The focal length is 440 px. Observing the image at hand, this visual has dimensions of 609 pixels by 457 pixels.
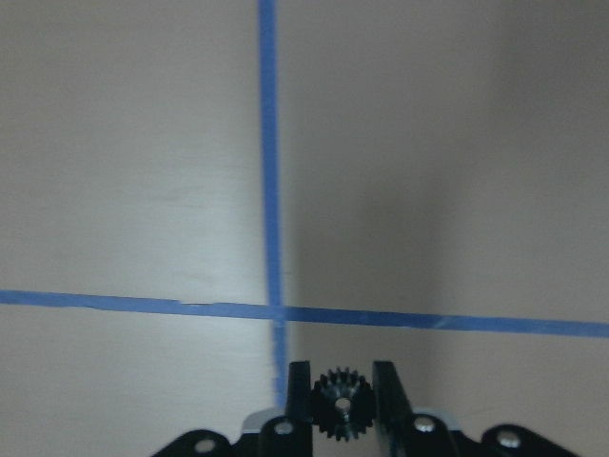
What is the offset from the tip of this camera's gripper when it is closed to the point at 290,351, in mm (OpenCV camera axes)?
(-24, 25, 141)

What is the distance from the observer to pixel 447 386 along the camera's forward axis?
293 millimetres

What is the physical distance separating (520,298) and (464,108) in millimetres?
121

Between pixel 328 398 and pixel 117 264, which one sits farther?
pixel 117 264

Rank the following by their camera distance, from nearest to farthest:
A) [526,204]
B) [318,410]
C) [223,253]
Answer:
[318,410]
[526,204]
[223,253]

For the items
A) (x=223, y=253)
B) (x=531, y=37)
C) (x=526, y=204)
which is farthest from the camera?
(x=223, y=253)

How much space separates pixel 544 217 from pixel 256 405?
0.746 feet

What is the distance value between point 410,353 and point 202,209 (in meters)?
0.165

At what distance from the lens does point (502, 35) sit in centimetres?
23.4

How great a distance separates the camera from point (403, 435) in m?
0.110

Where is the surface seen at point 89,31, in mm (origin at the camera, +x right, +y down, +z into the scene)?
(-128, -117, 259)

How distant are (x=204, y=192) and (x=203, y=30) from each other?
94 mm

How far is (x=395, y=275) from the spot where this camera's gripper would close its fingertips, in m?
0.128

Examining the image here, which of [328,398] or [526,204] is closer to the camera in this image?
[328,398]

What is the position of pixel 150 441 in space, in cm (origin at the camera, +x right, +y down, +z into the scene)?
(-11.9, 16.1, 33.5)

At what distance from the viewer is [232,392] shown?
316 mm

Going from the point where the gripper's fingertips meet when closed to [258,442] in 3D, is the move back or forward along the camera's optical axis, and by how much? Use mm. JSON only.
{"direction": "back", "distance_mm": 50}

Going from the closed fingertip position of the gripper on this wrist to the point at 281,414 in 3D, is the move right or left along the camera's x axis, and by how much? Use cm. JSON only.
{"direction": "left", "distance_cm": 2.0}

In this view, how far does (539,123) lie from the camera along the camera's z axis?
0.244m

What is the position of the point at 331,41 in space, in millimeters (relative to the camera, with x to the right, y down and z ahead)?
(14, -105, 245)

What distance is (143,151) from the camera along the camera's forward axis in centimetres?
27.5

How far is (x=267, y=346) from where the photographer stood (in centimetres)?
30.2

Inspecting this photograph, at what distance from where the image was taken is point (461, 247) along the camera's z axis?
0.877 feet

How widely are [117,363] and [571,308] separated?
307 millimetres

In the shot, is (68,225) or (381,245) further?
(68,225)

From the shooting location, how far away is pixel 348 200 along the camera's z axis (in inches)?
10.55

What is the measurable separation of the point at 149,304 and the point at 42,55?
0.169 m
